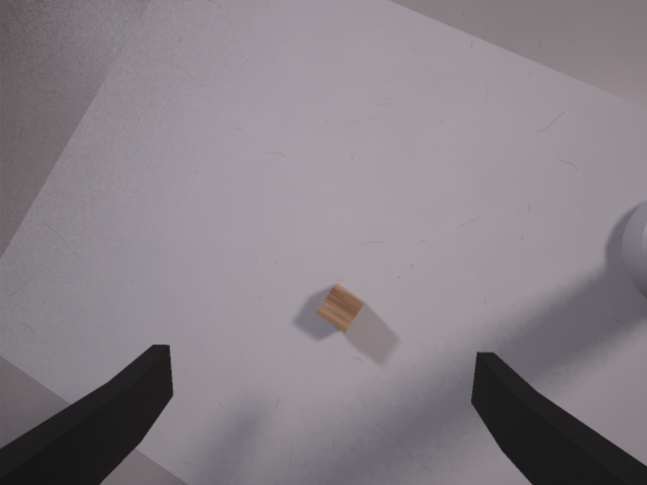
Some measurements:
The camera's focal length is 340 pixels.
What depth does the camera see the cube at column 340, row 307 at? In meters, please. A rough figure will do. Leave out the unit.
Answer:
0.23
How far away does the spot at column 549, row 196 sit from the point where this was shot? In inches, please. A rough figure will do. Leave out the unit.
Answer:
10
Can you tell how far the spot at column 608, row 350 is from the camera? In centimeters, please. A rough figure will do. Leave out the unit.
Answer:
23
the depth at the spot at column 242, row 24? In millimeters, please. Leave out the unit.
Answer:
281
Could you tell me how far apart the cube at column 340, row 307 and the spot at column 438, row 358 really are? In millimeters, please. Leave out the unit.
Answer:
82
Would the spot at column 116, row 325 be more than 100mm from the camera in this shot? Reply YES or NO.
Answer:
YES
